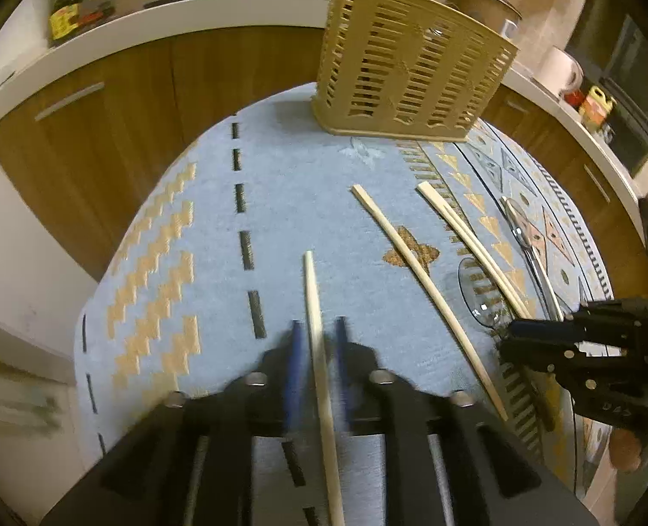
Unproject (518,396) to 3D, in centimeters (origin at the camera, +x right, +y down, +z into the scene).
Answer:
(13.7, 9.3, 13.0)

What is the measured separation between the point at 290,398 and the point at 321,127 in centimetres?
21.8

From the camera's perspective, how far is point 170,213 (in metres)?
0.152

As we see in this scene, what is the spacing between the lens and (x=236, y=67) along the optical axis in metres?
0.285

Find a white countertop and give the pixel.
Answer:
[157,22]

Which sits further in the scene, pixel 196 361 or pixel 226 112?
pixel 226 112

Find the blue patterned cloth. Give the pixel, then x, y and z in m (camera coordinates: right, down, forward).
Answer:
(302,180), at (-0.015, -0.059, 0.182)

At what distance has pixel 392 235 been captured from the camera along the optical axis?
0.169 m

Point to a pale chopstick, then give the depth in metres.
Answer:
(313, 304), 0.139 metres

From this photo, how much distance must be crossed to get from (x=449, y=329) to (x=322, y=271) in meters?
0.086

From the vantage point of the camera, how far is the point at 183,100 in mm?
299

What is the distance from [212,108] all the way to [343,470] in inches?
17.83

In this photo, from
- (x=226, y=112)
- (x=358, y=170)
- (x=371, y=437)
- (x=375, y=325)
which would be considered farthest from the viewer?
(x=226, y=112)

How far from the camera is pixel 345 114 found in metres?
0.200

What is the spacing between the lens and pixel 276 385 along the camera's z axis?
8.0 centimetres

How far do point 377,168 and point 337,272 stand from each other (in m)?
0.103

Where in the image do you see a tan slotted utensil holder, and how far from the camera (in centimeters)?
(410,68), 16.1 centimeters

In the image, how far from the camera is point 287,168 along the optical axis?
185 millimetres

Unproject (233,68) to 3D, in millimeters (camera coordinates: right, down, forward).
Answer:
(-128, -278, 284)

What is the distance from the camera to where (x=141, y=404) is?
98 millimetres

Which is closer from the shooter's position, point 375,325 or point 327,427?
point 327,427
